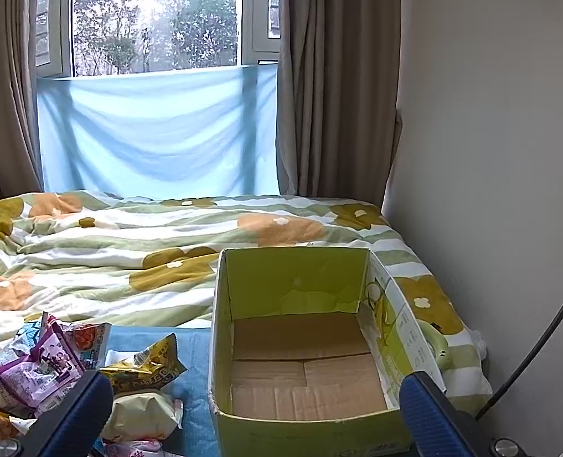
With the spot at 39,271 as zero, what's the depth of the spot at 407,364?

-0.52 metres

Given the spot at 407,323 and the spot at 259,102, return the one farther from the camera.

the spot at 259,102

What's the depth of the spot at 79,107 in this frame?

1.35 metres

